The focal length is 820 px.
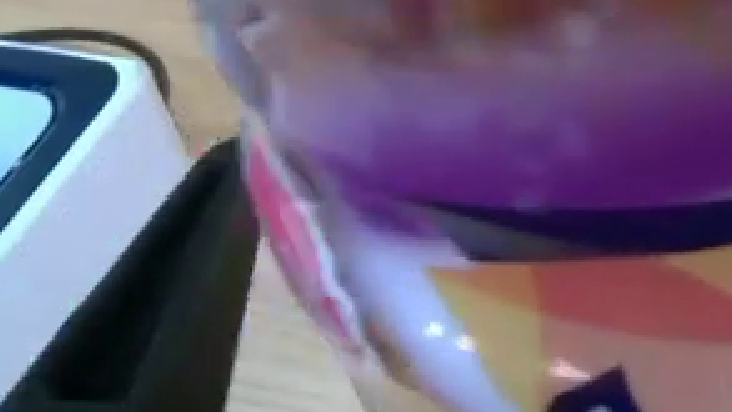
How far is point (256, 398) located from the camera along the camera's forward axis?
0.195m

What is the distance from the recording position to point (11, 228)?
171 millimetres

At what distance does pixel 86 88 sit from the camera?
7.60 inches

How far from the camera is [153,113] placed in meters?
0.198

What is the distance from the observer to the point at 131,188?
195 mm

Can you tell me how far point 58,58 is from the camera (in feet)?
0.664

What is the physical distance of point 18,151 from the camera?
7.37 inches
